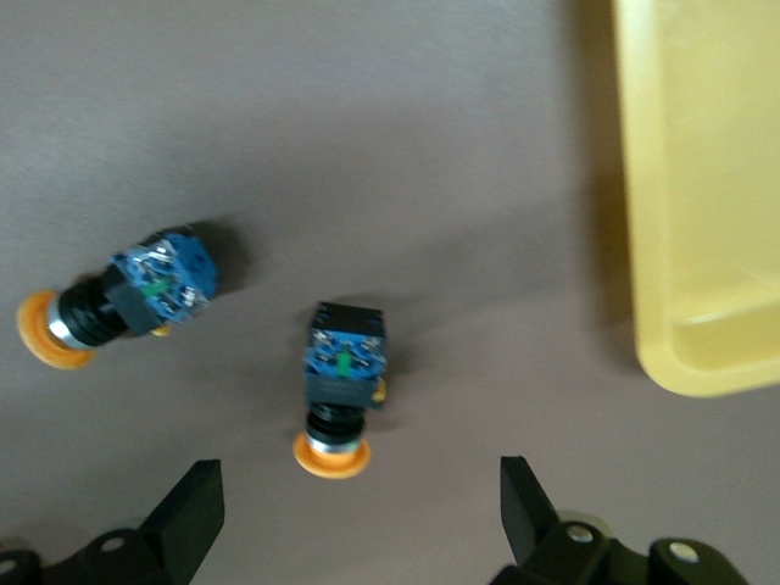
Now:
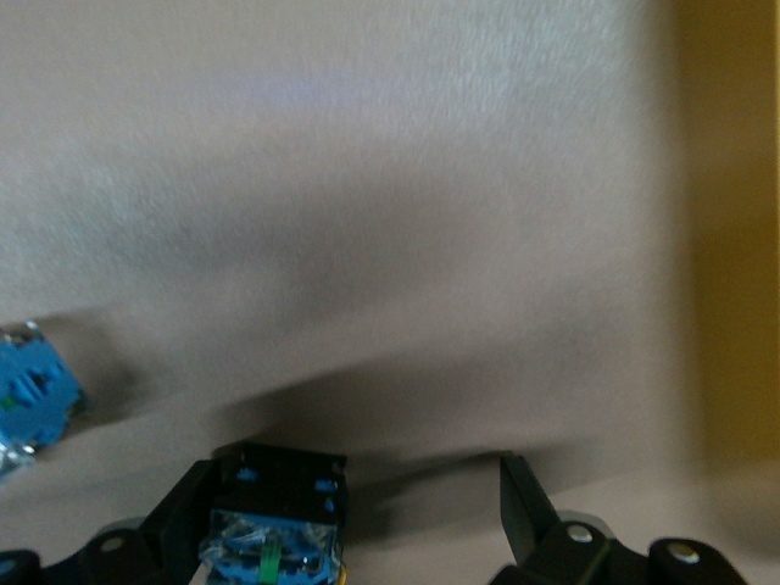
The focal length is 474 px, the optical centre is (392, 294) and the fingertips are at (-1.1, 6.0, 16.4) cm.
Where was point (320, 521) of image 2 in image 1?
[373, 335]
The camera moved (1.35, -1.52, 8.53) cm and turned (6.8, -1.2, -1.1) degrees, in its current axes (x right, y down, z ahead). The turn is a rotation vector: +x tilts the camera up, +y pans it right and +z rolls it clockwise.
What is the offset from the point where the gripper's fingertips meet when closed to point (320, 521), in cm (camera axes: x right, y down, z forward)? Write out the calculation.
In image 1: (373, 335)
Lens distortion: small
Corrected for the turn = (373, 335) rotated by (-6.8, 1.2, 1.1) degrees = (381, 392)
Disparity in y = 392 − 521 = -129 px
Pixels from centre = 392 − 294 = 98 px
Depth = (focal length × move down − pixels from centre × move ahead) ÷ disparity = (474 × (-1.52) − 98 × 8.53) ÷ (-129) = (-720.48 − 835.94) ÷ (-129) = -1556.42 ÷ (-129) = 12.1 cm
Right of the camera = (x − centre x) × depth ÷ focal length = (320 − 392) × 12.1 ÷ 474 = -1.8 cm
Down from the camera = (y − centre y) × depth ÷ focal length = (521 − 294) × 12.1 ÷ 474 = 5.8 cm
From the fingertips = (right, down, depth) − fingertips = (-1.8, 5.8, 12.1) − (-1.1, 6.0, 16.4) = (-0.7, -0.2, -4.3) cm
Between the fingers? maybe
